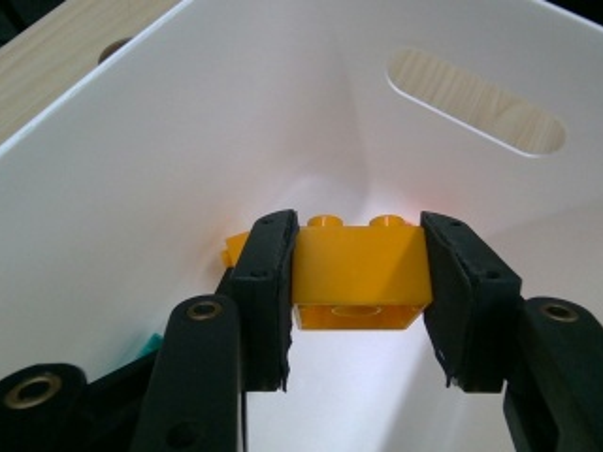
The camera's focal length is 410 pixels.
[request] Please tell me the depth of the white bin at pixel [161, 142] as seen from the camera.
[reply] 14.6 cm
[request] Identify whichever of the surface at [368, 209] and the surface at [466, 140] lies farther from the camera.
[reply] The surface at [368, 209]
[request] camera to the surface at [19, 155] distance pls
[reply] 10.0 cm
